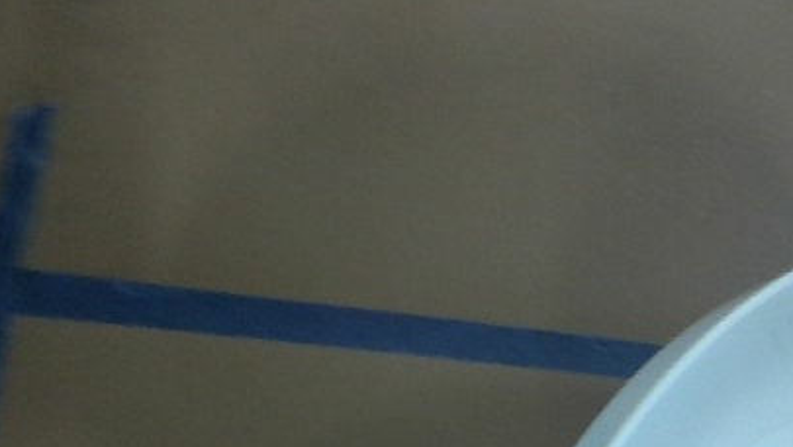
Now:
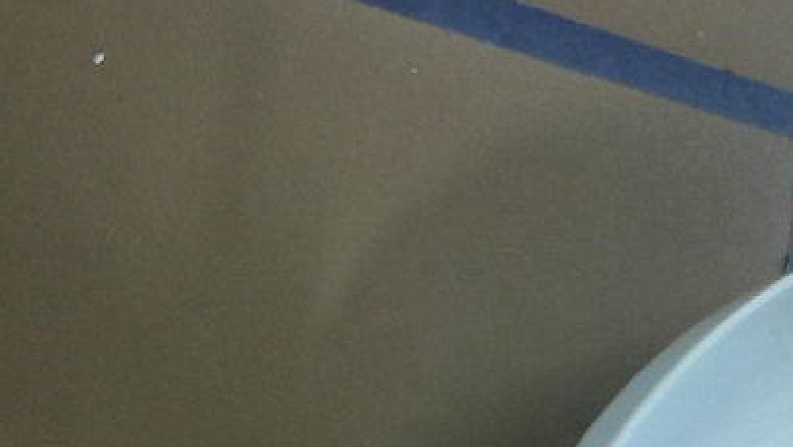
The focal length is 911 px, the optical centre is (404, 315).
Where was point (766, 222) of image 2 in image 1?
out of view
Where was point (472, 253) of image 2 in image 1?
out of view
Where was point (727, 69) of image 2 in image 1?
out of view
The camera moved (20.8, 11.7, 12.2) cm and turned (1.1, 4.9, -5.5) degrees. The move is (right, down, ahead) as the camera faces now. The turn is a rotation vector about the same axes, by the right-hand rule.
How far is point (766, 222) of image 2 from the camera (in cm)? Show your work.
Same point in image 1: out of view, so can't triangulate
Estimated depth ≈ 20.5 cm
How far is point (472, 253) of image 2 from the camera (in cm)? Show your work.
Same point in image 1: out of view, so can't triangulate
Estimated depth ≈ 18.1 cm
